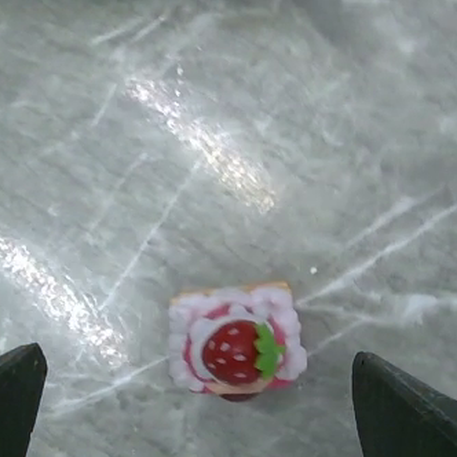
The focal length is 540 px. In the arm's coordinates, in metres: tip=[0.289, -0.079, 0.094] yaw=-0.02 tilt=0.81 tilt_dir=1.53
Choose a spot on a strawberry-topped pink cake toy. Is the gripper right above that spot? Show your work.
Strawberry-topped pink cake toy: pixel (236, 336)
Where the gripper would land: (197, 348)
Error right in the picture ≈ 0.012 m
Error up in the picture ≈ 0.005 m
Picture right, in the arm's axes = (cos(yaw), sin(yaw)) = (cos(-0.02), sin(-0.02)) = (1.000, -0.020)
Picture up, in the arm's axes = (-sin(yaw), cos(yaw)) = (0.020, 1.000)
Move = error right · picture right + error up · picture up = 0.012 · (1.000, -0.020) + 0.005 · (0.020, 1.000) = (0.012, 0.005) m
Goal = tip + move = (0.289, -0.079) + (0.012, 0.005) = (0.301, -0.074) m
Distance to move = √(0.012² + 0.005²) = 0.013 m
Lined up (within 0.02 m)? 0.013 < 0.02, so yes
